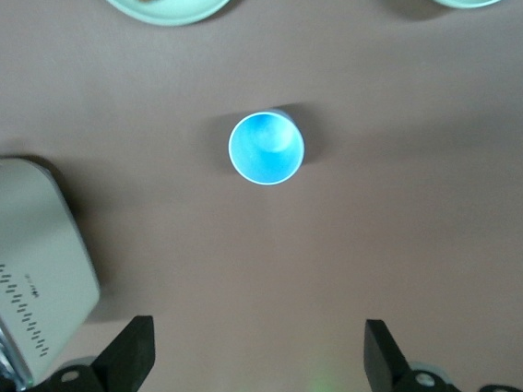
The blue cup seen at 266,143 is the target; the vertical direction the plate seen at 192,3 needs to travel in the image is down.
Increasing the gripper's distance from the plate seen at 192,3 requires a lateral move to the right.
